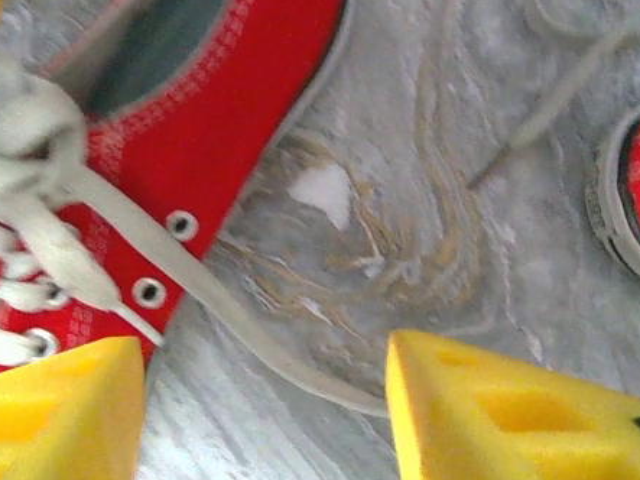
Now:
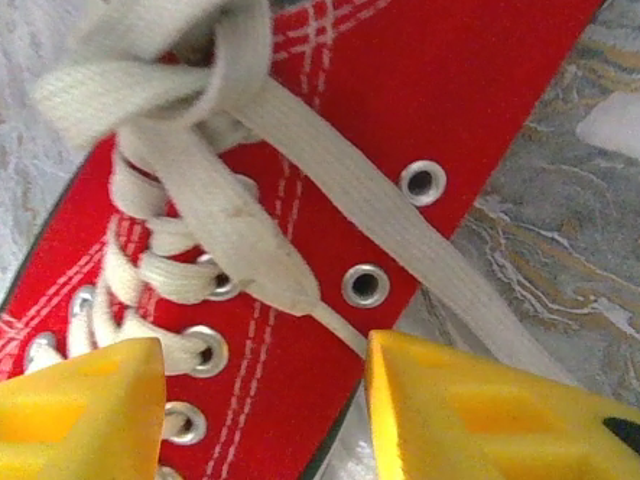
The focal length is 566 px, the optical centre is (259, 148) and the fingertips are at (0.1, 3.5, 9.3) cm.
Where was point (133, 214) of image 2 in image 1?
out of view
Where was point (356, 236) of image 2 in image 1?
[141, 261]
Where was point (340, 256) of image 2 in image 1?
[132, 274]
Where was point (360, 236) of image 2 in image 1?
[144, 261]
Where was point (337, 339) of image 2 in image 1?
[133, 328]
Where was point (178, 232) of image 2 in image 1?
[26, 262]
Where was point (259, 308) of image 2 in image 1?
[80, 311]
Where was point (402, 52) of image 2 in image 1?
[167, 149]
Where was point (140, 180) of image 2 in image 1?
out of view
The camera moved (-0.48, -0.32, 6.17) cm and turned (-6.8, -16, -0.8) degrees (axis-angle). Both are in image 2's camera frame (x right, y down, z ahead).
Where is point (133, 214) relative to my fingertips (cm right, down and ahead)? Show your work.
Same point in image 1: out of view, so can't triangulate
Estimated depth ≈ 9.3 cm
Right of the camera = (x - centre x) × depth / focal length = (133 - 259) × 9.3 / 566 = -2.1 cm
Down from the camera = (y - centre y) × depth / focal length = (214 - 148) × 9.3 / 566 = 1.1 cm
Offset = (right, down, depth) - fingertips = (-2.1, 1.1, 9.3) - (0.1, 3.5, 9.3) = (-2.2, -2.4, 0.0) cm
Between the fingers? no
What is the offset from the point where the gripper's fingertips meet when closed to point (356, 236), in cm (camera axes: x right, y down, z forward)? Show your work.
Same point in image 1: (141, 261)
Lens distortion: small
With the camera's turn undone = (141, 261) rotated by (6.8, 16, 0.8) degrees = (301, 190)
Disparity in x = 301 - 356 = -55 px
Pixels from centre = 301 - 259 = 42 px
Depth = (focal length × move right - pixels from centre × move ahead) / disparity = (566 × (-0.48) - 42 × 6.17) / (-55) = (-271.68 - 259.14) / (-55) = -530.82 / (-55) = 9.7 cm
Right of the camera = (x - centre x) × depth / focal length = (356 - 259) × 9.7 / 566 = 1.7 cm
Down from the camera = (y - centre y) × depth / focal length = (236 - 148) × 9.7 / 566 = 1.5 cm
Offset = (right, down, depth) - fingertips = (1.7, 1.5, 9.7) - (0.1, 3.5, 9.3) = (1.6, -2.0, 0.4) cm
Between the fingers? maybe
